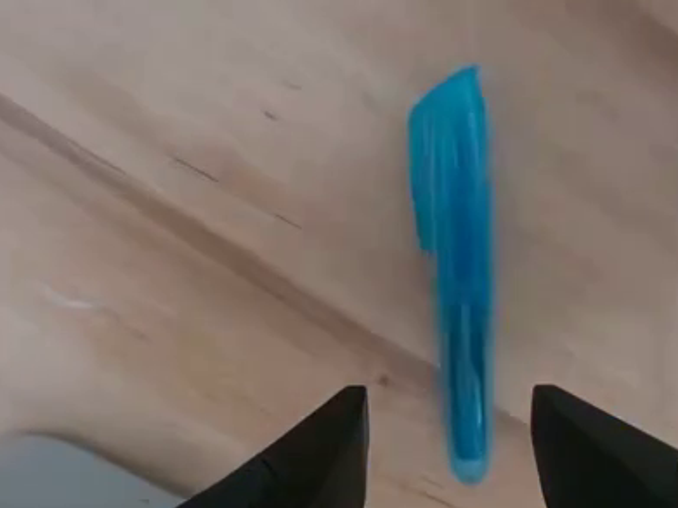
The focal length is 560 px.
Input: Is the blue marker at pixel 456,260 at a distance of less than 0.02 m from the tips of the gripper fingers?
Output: no
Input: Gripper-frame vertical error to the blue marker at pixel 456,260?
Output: 0.028 m up
